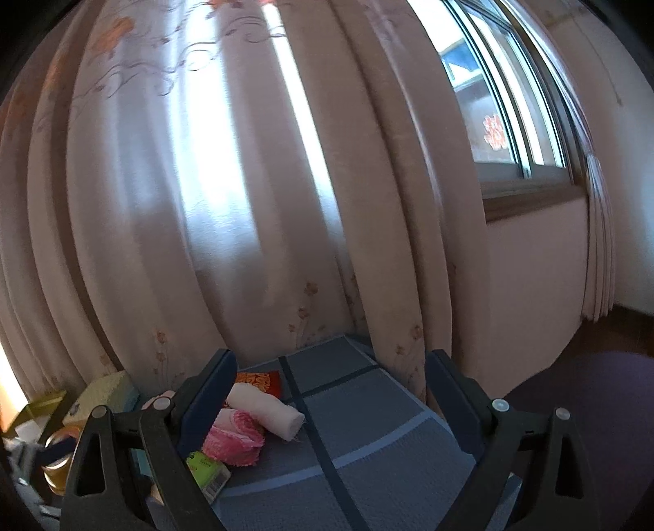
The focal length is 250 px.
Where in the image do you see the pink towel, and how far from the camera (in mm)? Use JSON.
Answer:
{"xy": [234, 437], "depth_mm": 165}

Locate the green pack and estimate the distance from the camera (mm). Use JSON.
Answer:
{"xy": [208, 473], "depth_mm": 142}

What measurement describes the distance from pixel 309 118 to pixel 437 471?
401 millimetres

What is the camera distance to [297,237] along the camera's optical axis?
0.323 m

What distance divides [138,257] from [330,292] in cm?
27.3

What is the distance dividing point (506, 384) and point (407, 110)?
1.948 feet

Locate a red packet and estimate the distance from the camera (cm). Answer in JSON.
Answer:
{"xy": [266, 382], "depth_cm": 26.5}

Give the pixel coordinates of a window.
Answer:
(510, 101)

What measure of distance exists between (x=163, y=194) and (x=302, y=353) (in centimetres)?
29.4

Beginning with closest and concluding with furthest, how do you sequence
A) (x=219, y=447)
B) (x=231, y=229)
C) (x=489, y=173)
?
(x=219, y=447) → (x=231, y=229) → (x=489, y=173)

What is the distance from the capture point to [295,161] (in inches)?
11.51

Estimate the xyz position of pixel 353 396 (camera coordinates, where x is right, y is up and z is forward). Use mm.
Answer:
(25, -123, 248)

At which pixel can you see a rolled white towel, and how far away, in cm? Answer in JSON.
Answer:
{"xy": [266, 409], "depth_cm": 20.4}

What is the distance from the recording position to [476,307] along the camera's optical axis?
0.326 meters

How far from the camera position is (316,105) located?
21.5 cm

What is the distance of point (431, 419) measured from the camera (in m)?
0.189

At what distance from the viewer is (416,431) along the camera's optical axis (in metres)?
0.181

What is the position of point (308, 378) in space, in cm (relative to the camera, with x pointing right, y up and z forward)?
(-2.7, -12.1, 29.7)

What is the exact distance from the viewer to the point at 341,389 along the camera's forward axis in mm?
263

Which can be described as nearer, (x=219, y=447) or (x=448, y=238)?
(x=219, y=447)

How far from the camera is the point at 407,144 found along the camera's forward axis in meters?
0.206

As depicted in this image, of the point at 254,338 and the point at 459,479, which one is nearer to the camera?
the point at 459,479
